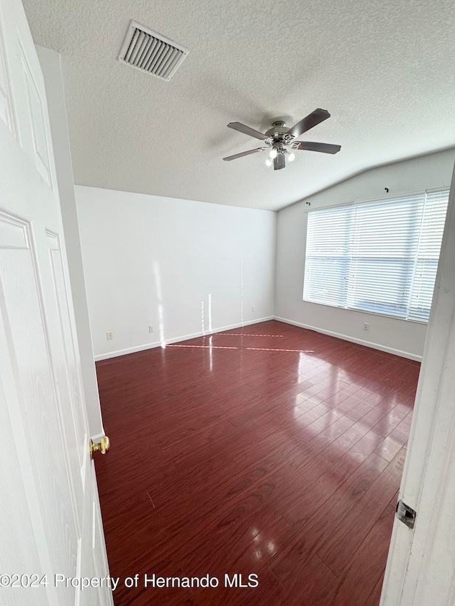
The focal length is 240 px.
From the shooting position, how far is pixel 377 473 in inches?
67.2

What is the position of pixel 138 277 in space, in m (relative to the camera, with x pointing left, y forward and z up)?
(1.31, 3.56, 0.38)

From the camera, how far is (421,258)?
3206 millimetres

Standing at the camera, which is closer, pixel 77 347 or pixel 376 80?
pixel 77 347

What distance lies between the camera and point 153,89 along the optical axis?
5.48ft

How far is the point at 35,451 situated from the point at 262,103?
8.01ft

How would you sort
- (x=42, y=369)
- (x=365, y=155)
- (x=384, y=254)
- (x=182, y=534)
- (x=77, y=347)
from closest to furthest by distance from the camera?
(x=42, y=369) < (x=77, y=347) < (x=182, y=534) < (x=365, y=155) < (x=384, y=254)

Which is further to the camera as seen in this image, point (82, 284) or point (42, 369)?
point (82, 284)

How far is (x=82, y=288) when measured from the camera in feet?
5.58

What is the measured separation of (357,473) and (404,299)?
266 cm

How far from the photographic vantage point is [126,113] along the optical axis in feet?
6.08

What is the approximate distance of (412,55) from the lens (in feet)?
5.04

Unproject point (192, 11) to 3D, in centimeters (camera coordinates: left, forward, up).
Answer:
(18, 122, 148)

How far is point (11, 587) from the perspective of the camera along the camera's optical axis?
23 cm

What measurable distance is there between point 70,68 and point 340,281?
4.10m

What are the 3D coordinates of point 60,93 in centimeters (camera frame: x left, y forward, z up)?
(102, 145, 127)

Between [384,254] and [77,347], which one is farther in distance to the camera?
[384,254]

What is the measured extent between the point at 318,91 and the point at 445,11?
2.37 ft

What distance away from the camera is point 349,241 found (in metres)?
3.96

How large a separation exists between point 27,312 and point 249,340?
157 inches

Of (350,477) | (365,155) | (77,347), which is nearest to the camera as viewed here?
(77,347)

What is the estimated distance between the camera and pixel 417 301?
3310mm

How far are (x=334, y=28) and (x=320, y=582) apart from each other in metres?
2.90
